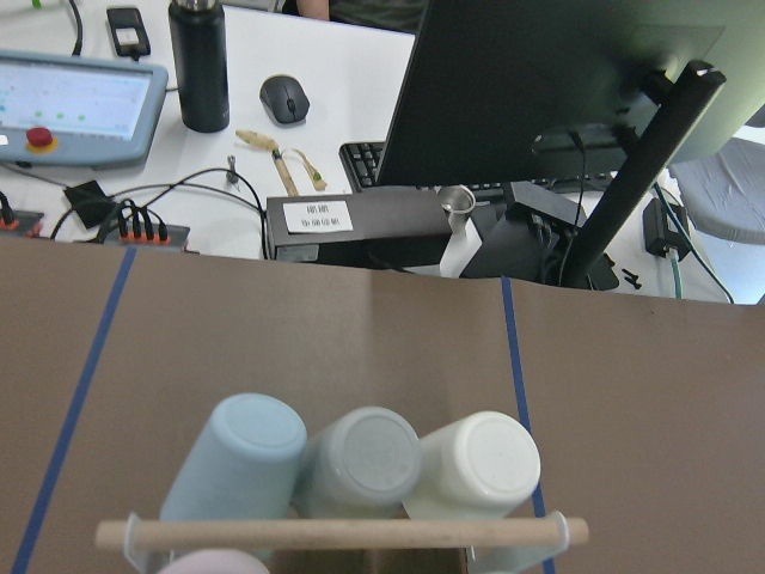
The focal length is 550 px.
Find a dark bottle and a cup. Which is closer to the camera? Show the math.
Dark bottle: pixel (197, 26), depth ≈ 70.2 cm
Cup: pixel (479, 459), depth ≈ 32.5 cm
Depths: 32.5 < 70.2
Closer: cup
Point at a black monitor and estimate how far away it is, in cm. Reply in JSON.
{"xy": [521, 89], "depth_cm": 56.0}
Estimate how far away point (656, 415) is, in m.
0.556
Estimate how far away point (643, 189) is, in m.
0.614
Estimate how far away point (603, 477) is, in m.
0.507
